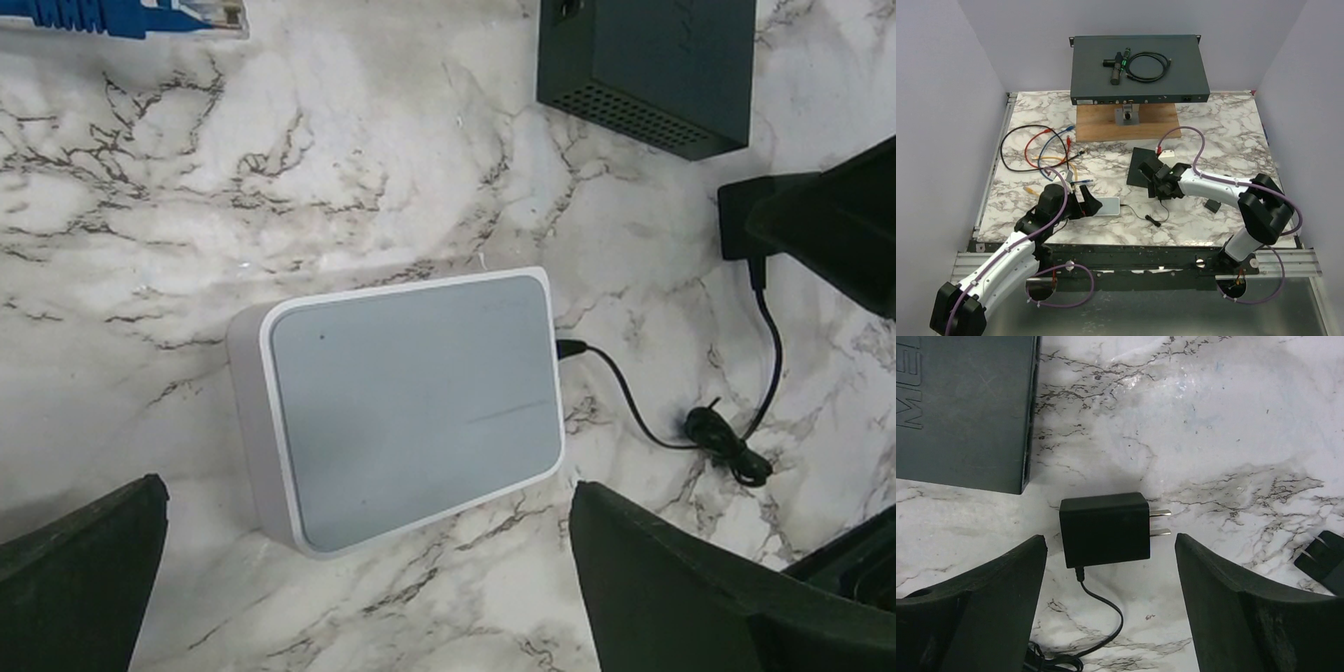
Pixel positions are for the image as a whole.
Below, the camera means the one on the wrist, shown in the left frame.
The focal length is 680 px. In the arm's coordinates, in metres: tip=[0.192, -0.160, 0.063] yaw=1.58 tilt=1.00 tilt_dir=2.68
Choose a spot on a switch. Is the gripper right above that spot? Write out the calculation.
Switch: pixel (411, 405)
Going straight down, the gripper lands at: (304, 484)
Error right in the image ≈ 0.033 m
Error up in the image ≈ 0.019 m
Image right, in the arm's axes = (cos(yaw), sin(yaw)) = (cos(1.58), sin(1.58)) = (-0.009, 1.000)
Image up, in the arm's axes = (-sin(yaw), cos(yaw)) = (-1.000, -0.009)
Move = error right × image right + error up × image up = 0.033 × (-0.009, 1.000) + 0.019 × (-1.000, -0.009) = (-0.019, 0.033) m
New position = tip + move = (0.192, -0.160) + (-0.019, 0.033) = (0.173, -0.127) m
Length of the move = √((-0.019)² + 0.033²) = 0.038 m
Lined up (within 0.02 m)? 0.038 ≥ 0.02, so no
